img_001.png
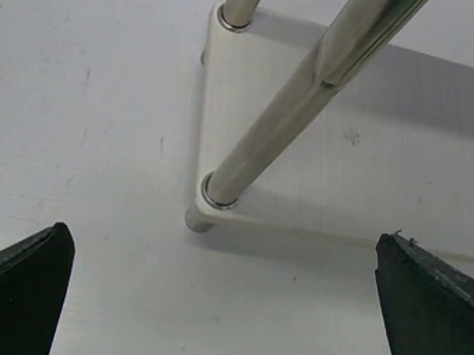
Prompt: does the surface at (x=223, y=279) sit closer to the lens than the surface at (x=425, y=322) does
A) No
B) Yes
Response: A

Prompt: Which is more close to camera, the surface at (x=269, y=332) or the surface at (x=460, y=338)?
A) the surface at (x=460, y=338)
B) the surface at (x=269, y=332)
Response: A

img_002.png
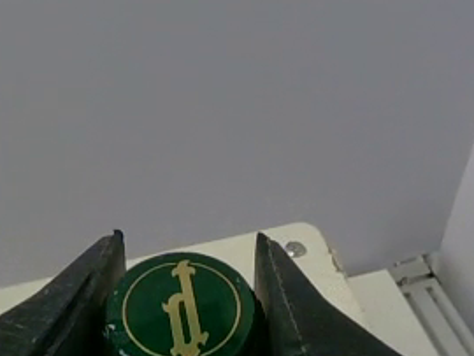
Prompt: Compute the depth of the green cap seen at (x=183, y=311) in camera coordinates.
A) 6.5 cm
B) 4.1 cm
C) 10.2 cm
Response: C

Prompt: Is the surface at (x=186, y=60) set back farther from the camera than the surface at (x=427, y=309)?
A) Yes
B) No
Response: B

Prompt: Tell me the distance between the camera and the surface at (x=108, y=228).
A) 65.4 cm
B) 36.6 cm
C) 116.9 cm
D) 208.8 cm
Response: A

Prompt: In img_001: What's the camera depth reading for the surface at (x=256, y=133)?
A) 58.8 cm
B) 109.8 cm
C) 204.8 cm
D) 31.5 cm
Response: D

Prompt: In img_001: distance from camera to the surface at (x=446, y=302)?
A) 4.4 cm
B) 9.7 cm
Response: B

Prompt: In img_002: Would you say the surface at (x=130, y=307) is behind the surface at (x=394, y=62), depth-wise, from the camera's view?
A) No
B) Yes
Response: A

